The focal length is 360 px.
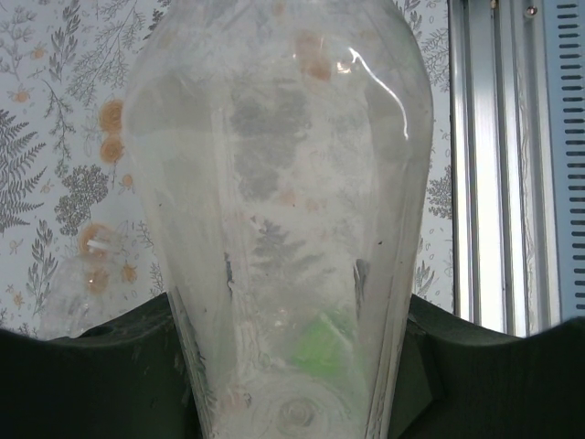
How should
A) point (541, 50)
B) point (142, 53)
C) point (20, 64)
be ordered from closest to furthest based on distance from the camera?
point (541, 50), point (142, 53), point (20, 64)

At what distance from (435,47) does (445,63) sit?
0.070 feet

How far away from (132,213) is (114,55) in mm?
196

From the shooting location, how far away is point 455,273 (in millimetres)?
343

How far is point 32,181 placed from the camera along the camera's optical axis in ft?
1.372

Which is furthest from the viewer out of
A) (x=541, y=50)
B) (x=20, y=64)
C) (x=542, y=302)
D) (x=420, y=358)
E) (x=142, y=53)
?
(x=20, y=64)

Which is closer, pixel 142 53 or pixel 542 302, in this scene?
pixel 542 302

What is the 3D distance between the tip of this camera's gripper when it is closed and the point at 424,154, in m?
0.268

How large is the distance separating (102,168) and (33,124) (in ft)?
0.370

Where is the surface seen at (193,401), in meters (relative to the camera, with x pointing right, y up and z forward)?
(-0.026, -0.048, 0.095)

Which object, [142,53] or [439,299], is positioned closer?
[439,299]

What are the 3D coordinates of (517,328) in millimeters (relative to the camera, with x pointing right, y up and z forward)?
(213, -101, 330)

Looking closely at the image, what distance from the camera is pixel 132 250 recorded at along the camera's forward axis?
39.0cm

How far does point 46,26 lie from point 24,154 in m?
0.165

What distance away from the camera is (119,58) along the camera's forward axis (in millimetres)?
423

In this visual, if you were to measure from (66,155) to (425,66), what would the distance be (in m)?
0.416

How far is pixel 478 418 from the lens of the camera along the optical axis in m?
0.053

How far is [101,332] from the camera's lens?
0.245 ft

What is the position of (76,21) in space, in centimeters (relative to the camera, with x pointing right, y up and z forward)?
(-26.4, 24.6, 43.9)

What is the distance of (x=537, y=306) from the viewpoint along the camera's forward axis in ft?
1.083

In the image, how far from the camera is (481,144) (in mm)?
355

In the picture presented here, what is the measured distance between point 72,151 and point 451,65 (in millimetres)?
433

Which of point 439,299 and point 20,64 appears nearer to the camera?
point 439,299

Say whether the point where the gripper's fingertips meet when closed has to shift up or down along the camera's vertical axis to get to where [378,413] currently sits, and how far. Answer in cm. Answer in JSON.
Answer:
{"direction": "down", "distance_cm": 3.7}

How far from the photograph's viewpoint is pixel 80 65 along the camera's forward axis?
43.0cm

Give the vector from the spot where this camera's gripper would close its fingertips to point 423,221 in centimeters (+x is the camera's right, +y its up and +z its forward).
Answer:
(13.1, 1.7, 20.3)

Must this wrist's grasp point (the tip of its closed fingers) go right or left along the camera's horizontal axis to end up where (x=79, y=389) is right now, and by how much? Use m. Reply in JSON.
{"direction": "left", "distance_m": 0.032}
